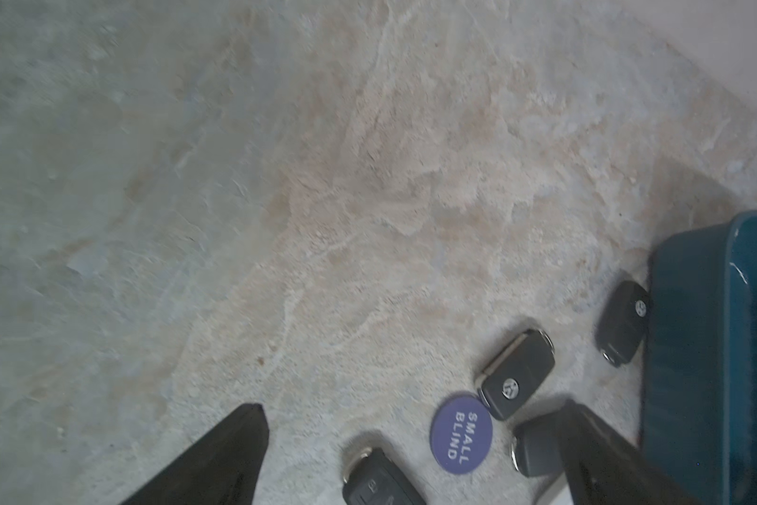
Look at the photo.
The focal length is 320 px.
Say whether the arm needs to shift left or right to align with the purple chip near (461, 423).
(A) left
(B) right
(B)
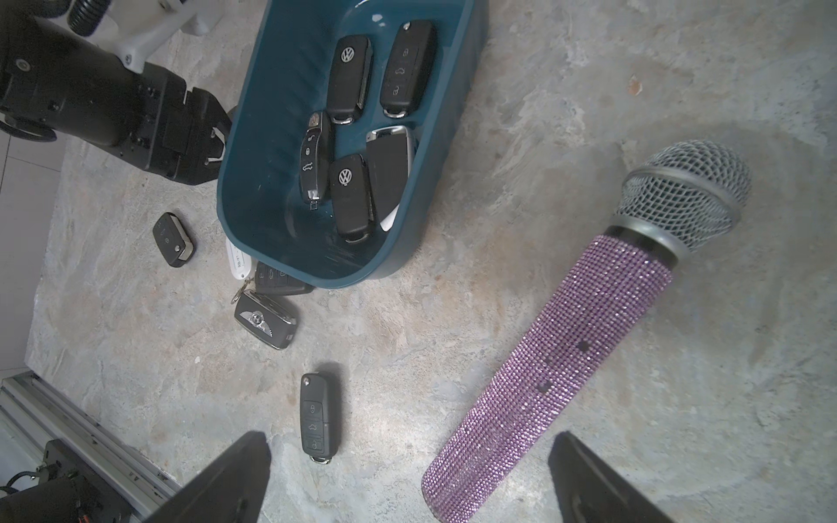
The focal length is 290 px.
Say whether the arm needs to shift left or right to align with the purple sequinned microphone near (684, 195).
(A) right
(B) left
(A)
